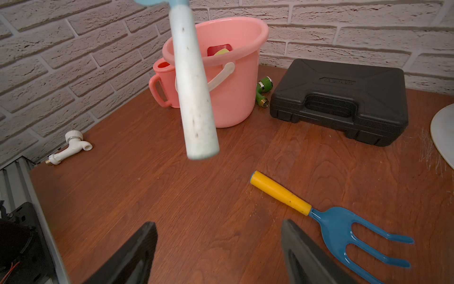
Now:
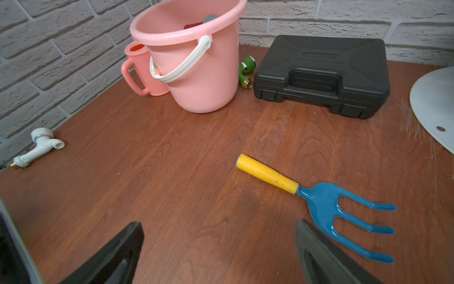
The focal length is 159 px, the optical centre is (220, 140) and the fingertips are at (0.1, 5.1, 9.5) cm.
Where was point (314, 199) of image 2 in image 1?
[327, 222]
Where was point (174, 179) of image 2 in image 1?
[190, 188]
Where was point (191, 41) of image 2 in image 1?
[216, 66]
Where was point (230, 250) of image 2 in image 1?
[241, 265]
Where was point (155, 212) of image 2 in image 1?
[171, 219]
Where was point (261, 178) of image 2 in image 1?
[274, 197]
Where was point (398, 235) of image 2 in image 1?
[415, 269]
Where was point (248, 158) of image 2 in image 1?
[262, 176]
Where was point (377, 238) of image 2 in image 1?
[392, 270]
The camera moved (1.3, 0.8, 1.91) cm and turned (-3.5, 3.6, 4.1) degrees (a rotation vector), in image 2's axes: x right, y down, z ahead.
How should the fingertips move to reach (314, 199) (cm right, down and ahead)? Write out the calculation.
Match in image 1: (327, 222)
Lens distortion: small
Corrected for the turn = (327, 222) rotated by (3.5, -3.6, -4.1) degrees = (315, 200)
Parallax in x = 315 − 314 = 1 px, too small to triangulate
Depth by eye ≈ 23.3 cm
Right of the camera ≈ 13.9 cm
Down from the camera ≈ 8.0 cm
From the fingertips = (right, down, depth) − fingertips = (13.9, 8.0, 23.3) − (0.1, 5.1, 9.5) = (13.8, 2.9, 13.8) cm
Is that point where the fingertips would close? no
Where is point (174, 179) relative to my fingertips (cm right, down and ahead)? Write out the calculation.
Match in image 1: (190, 188)
Lens distortion: small
Corrected for the turn = (190, 188) rotated by (3.5, -3.6, -4.1) degrees = (183, 180)
Parallax in x = 183 − 174 = 9 px, too small to triangulate
Depth by eye ≈ 30.6 cm
Right of the camera ≈ -8.9 cm
Down from the camera ≈ 6.9 cm
From the fingertips = (right, down, depth) − fingertips = (-8.9, 6.9, 30.6) − (0.1, 5.1, 9.5) = (-9.0, 1.8, 21.1) cm
Is that point where the fingertips would close? no
